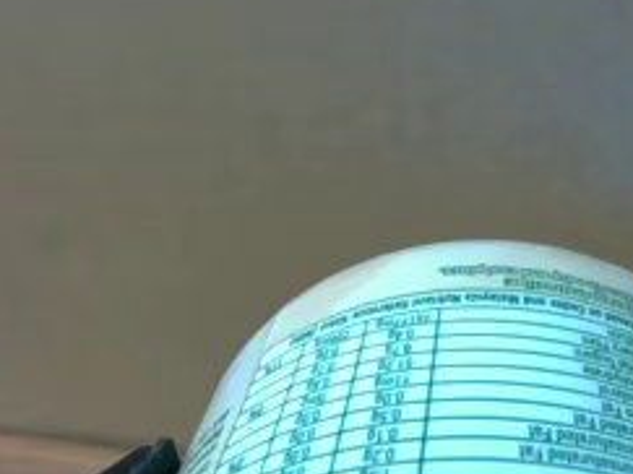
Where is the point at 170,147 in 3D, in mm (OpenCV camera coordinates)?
(-44, -28, 276)

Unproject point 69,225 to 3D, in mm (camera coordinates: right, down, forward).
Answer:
(-85, -5, 323)

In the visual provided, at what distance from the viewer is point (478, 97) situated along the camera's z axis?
0.214m

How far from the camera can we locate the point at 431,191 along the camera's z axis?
24.0cm

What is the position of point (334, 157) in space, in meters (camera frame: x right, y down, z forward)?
(0.006, -0.023, 0.248)

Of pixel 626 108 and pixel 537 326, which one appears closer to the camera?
pixel 537 326

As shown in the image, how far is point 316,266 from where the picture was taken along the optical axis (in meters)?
0.280

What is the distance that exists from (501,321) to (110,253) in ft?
0.858

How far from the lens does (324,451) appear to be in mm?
70

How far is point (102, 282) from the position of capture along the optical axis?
1.103ft

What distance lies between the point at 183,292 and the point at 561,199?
151mm

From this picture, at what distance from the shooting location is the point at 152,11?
24.6cm

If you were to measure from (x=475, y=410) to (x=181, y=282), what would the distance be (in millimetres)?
254

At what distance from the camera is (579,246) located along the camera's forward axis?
228mm

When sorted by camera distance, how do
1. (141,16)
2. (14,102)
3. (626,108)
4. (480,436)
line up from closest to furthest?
(480,436)
(626,108)
(141,16)
(14,102)

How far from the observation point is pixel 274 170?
263 millimetres

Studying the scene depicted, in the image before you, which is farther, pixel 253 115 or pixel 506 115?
pixel 253 115

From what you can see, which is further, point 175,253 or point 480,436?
point 175,253

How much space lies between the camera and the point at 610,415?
6.8 centimetres

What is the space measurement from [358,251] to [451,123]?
0.061 metres

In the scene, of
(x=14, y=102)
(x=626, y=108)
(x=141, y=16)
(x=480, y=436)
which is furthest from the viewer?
(x=14, y=102)

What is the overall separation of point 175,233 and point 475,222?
10.9 centimetres

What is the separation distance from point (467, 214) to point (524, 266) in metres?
0.156
